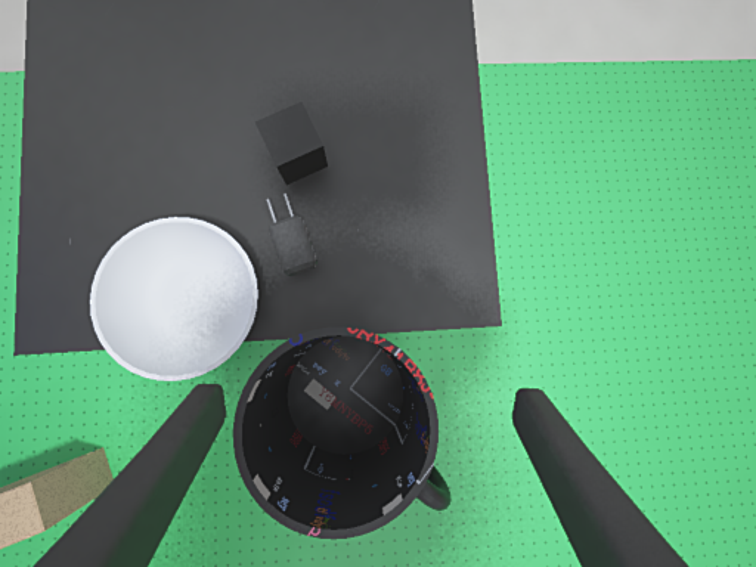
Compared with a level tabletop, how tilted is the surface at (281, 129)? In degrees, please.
0
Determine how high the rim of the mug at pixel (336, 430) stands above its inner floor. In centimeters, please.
9
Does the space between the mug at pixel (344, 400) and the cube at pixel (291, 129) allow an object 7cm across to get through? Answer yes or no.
Yes
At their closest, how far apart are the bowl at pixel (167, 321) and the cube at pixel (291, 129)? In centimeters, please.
5
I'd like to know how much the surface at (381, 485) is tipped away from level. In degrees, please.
88
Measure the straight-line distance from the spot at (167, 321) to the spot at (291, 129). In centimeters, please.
16
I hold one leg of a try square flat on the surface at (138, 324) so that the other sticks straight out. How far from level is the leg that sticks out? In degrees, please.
46
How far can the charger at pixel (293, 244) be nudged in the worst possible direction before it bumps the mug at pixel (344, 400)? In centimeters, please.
5
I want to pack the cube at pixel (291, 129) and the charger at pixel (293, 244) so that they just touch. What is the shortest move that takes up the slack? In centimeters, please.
1
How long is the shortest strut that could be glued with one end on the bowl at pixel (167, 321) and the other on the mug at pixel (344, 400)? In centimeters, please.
3
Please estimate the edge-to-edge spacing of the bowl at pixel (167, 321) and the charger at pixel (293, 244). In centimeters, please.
2
